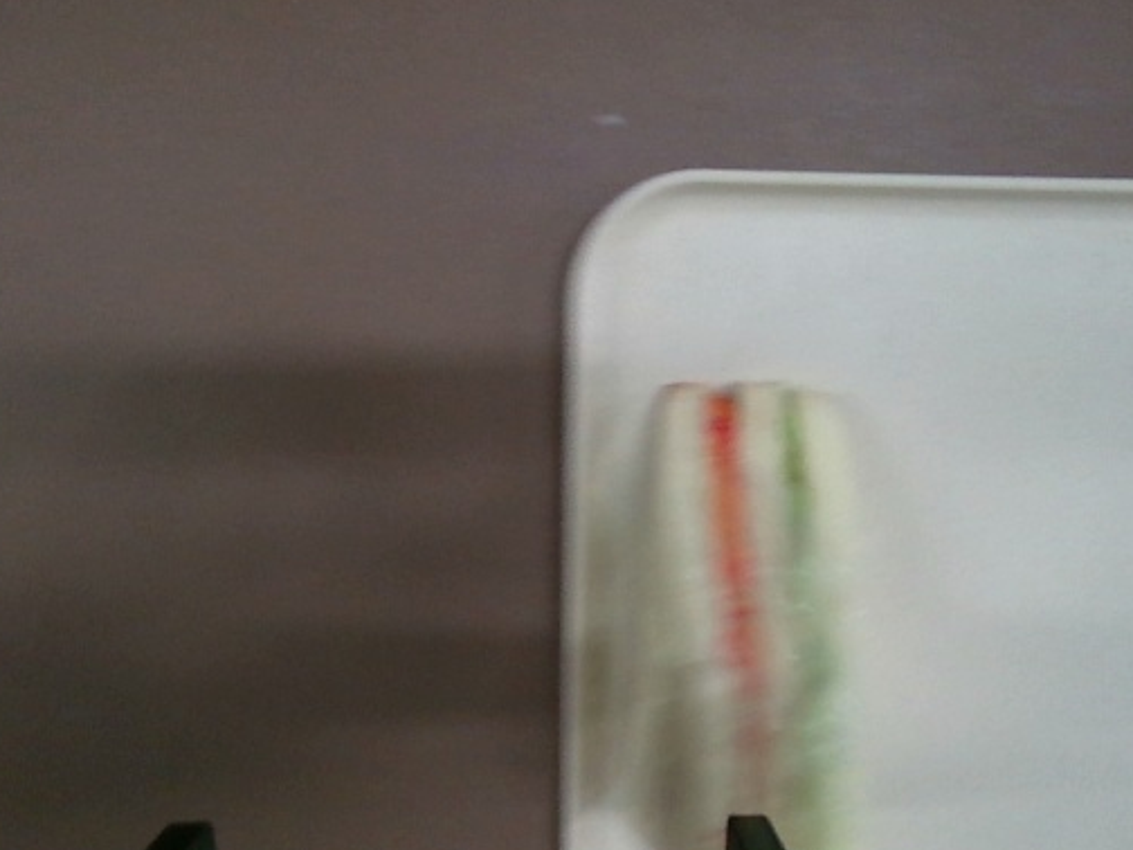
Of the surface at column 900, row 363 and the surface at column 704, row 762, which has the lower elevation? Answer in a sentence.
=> The surface at column 900, row 363 is lower.
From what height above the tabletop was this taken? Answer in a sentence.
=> It's 26.2 cm up.
